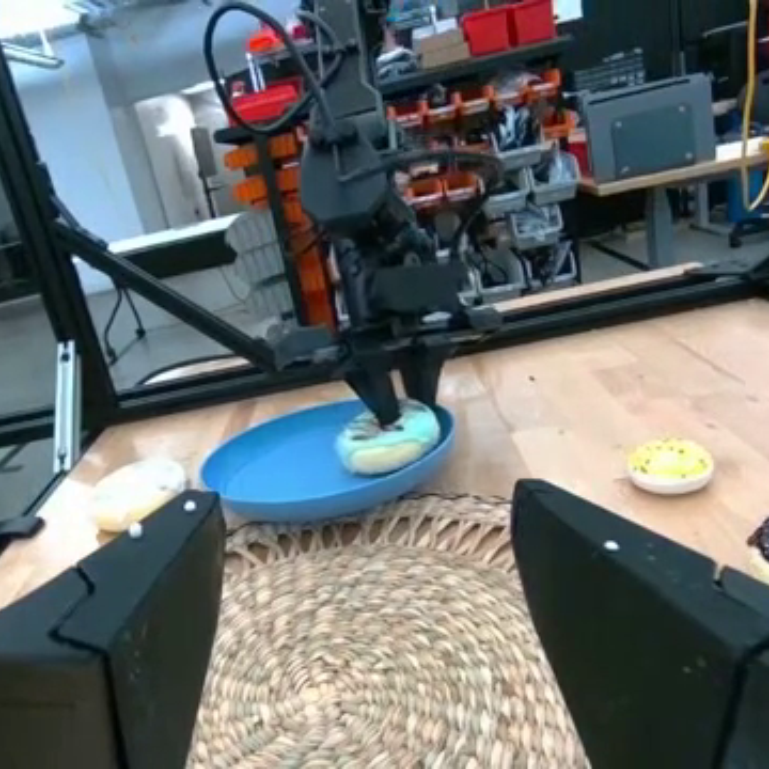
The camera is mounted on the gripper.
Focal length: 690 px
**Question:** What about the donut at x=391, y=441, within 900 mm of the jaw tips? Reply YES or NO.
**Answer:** YES

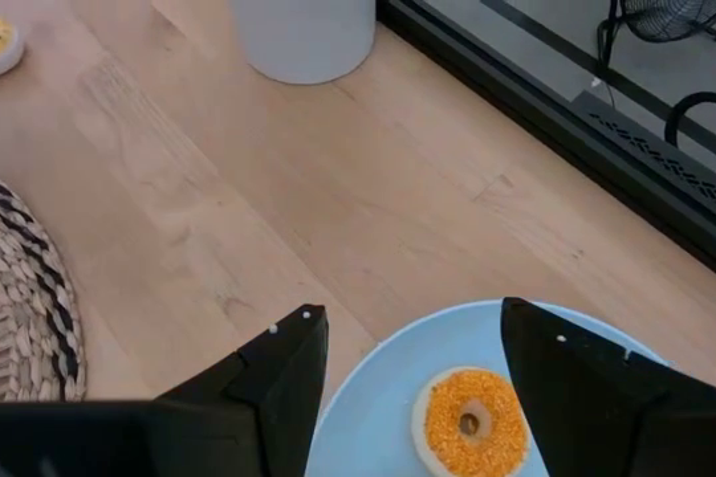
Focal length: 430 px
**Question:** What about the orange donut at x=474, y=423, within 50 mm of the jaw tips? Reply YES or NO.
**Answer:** NO

